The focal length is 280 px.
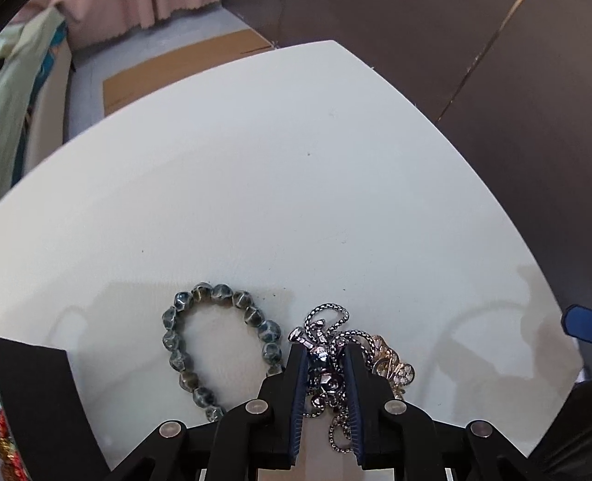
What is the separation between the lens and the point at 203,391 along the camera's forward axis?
0.108m

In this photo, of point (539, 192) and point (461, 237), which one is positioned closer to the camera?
point (461, 237)

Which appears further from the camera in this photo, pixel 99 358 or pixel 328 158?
pixel 328 158

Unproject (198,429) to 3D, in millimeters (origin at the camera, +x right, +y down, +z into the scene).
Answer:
(-31, 55, 68)

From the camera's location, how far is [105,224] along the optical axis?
13.8 centimetres

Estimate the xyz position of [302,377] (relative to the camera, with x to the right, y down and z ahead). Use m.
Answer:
(0.002, 0.049, 0.093)

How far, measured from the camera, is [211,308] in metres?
0.126

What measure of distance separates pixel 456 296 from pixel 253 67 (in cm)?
22.1

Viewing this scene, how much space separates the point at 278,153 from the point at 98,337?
14.2 cm

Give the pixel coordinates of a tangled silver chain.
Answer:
(328, 323)

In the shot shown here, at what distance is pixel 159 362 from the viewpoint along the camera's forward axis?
4.47 inches

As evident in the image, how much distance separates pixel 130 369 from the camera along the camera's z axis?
0.361ft

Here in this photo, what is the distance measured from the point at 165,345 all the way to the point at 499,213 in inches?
8.58

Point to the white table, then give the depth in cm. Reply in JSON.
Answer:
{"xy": [321, 166], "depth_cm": 16.2}

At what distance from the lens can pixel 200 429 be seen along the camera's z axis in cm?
6.8

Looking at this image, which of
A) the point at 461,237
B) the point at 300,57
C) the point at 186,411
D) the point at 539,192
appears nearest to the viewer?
the point at 186,411

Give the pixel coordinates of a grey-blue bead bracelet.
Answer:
(222, 291)

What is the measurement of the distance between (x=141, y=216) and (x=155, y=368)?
81 millimetres

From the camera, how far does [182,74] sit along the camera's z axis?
2.843ft

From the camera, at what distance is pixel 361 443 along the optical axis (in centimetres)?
6.1

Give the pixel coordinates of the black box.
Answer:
(31, 401)

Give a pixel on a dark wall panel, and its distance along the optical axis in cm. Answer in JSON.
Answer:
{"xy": [506, 74], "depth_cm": 33.5}
